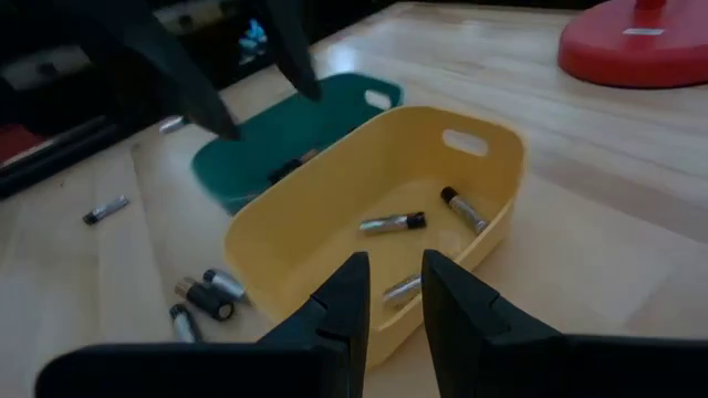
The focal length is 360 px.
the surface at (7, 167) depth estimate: 51.1 cm
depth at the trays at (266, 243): 21.1 cm
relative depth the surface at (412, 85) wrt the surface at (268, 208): 18.6 cm
